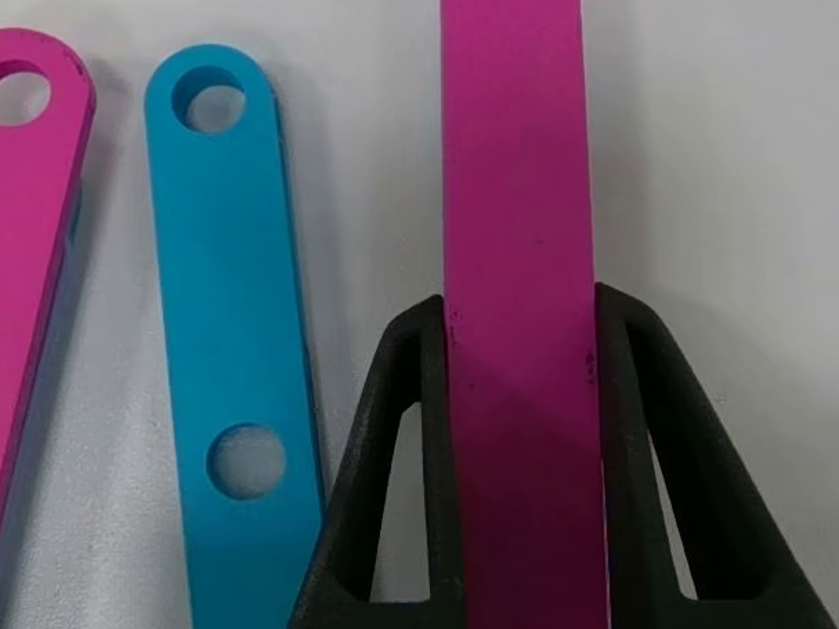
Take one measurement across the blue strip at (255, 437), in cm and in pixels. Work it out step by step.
Actual size ≈ 1.8 cm
Opposite edges: (176, 445), (312, 432)
Size in pixels = √((312 − 176)² + (445 − 432)²) = 137 px
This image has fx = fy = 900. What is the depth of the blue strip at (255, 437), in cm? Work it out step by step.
Depth = focal length × actual size / size in pixels = 900 × 1.8 / 137 = 11.8 cm
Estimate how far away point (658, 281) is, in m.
0.131
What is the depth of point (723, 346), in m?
0.129
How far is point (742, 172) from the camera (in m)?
0.136
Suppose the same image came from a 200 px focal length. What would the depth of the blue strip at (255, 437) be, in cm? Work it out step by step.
Depth = focal length × actual size / size in pixels = 200 × 1.8 / 137 = 2.6 cm
